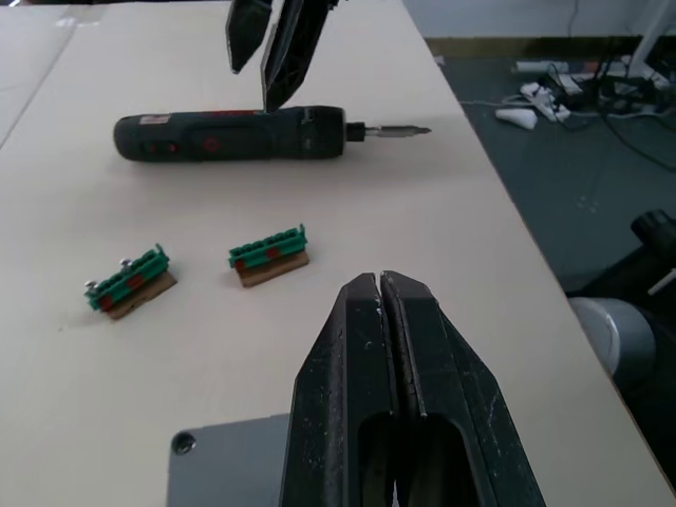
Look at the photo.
Of the point at 338,302 and the point at 226,127, nearest the camera position is the point at 338,302.
The z-distance from the camera to the point at 191,117 is 308 mm.
The point at 213,439 is at a depth of 145 mm.
The point at 104,168 is at a depth of 327 mm.
The point at 364,302 sits 76 mm from the camera.
In the real scene, the point at 338,302 and the point at 213,439 are separated by 97 mm, point to point.
